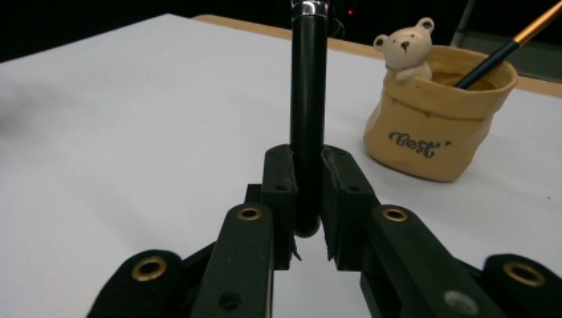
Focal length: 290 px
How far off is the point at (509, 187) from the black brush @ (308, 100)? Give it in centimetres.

Approximately 21.0 cm.

